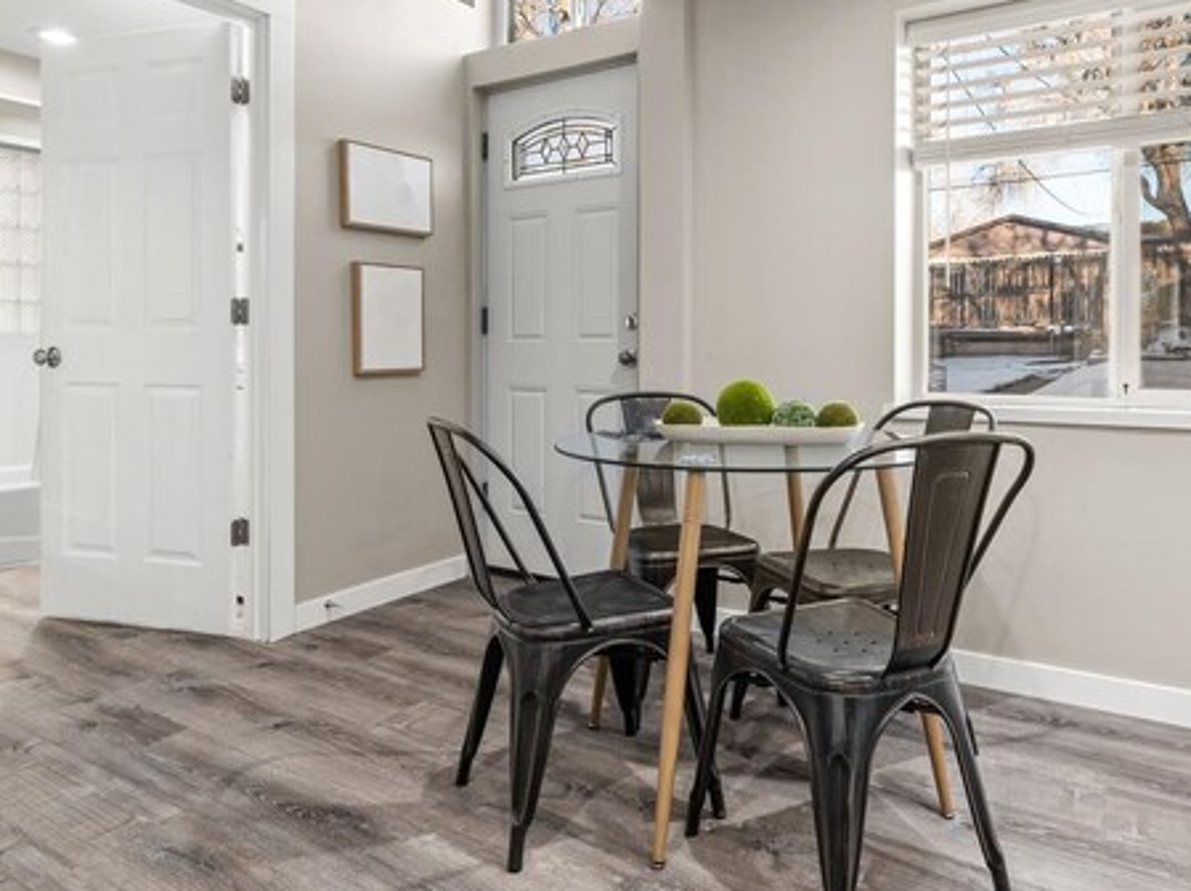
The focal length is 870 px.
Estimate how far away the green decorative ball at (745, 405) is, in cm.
218.0
